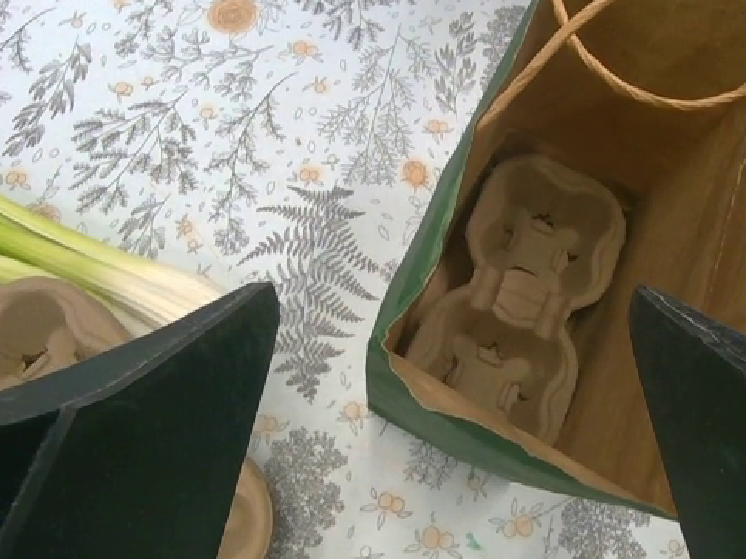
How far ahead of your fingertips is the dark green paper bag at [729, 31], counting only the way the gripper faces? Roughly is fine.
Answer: 7 in
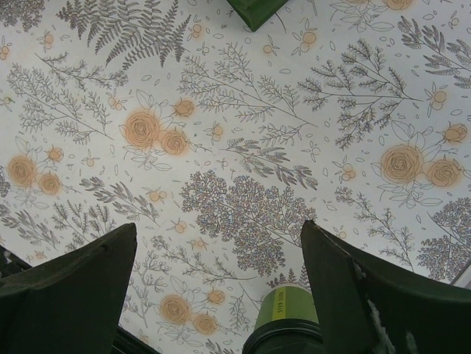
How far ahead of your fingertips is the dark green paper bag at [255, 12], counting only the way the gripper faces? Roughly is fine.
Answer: 9 in
